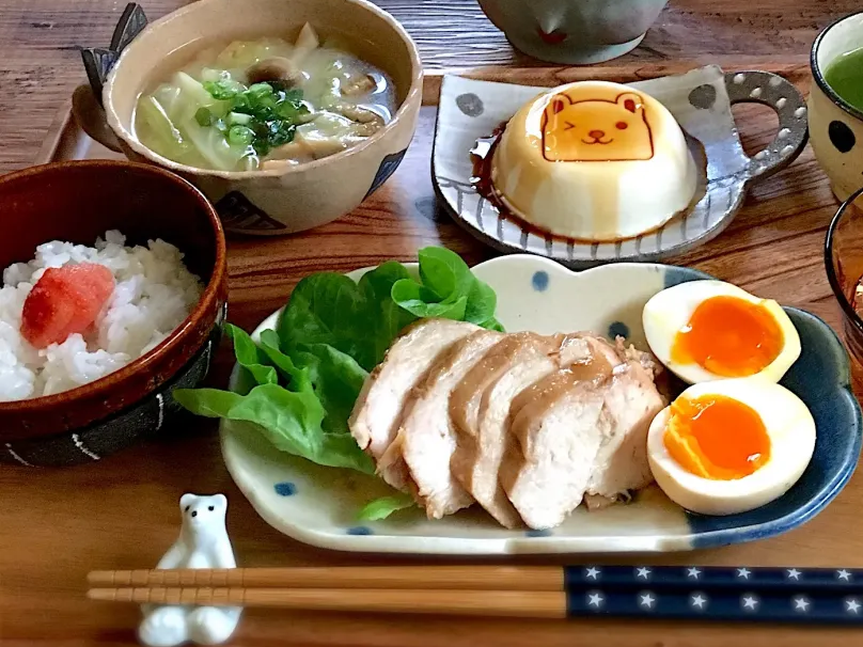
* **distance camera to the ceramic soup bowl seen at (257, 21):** 24.9 inches
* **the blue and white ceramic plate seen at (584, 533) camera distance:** 19.5 inches
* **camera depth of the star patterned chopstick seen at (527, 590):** 18.9 inches
